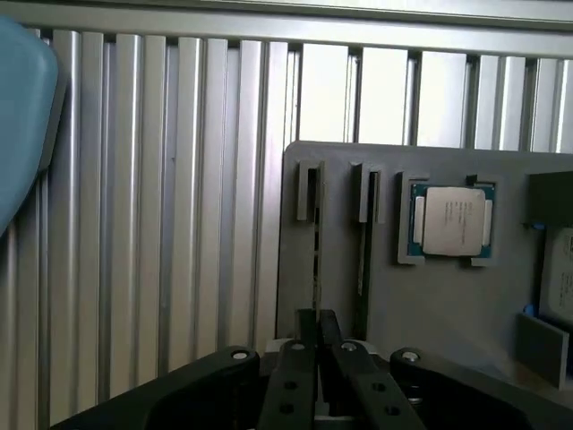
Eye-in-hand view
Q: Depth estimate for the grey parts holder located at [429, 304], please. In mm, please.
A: ~232 mm
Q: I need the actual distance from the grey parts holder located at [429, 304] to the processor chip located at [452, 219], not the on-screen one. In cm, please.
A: ~5.9 cm
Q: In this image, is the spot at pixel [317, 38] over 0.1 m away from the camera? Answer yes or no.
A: yes
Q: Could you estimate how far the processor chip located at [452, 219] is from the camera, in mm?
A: ~216 mm
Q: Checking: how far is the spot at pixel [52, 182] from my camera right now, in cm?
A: ~23.0 cm
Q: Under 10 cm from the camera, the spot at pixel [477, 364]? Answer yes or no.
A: no
